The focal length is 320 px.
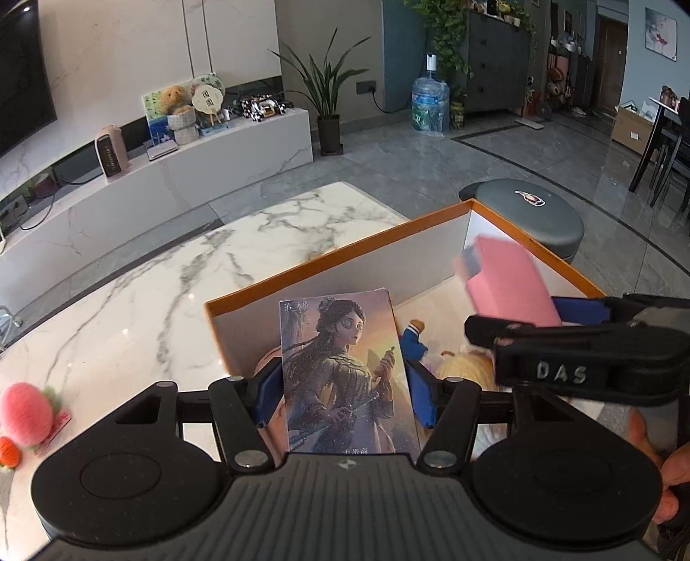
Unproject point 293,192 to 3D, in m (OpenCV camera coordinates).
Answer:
(-0.251, -0.449, 1.442)

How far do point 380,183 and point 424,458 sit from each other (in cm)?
150.7

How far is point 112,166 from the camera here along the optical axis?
101.4 cm

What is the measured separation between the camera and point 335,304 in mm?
150

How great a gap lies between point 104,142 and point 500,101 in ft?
9.504

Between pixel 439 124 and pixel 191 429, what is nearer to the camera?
pixel 191 429

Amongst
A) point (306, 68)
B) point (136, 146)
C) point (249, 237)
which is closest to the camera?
point (249, 237)

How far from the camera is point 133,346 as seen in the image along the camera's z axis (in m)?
0.343

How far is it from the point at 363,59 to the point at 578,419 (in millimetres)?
2251

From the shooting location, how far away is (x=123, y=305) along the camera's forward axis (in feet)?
1.291

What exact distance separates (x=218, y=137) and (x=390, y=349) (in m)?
1.467

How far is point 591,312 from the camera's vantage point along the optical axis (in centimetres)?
17.1

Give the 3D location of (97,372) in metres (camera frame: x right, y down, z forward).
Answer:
(-0.322, 0.108, 0.311)

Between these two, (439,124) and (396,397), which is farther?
(439,124)

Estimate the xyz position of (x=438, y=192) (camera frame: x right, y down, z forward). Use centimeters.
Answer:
(42.1, -44.3, 139.5)

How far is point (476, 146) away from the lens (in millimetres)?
1862

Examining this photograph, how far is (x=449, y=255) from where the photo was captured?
1.201ft

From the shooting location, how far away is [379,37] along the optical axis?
165.0cm

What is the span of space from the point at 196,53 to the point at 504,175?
5.697ft

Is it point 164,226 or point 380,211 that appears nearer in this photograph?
point 380,211

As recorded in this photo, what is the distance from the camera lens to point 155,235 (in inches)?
49.86

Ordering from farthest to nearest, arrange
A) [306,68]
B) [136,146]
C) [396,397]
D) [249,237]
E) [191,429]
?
[306,68]
[136,146]
[249,237]
[191,429]
[396,397]

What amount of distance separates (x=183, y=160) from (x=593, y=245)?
185.7cm
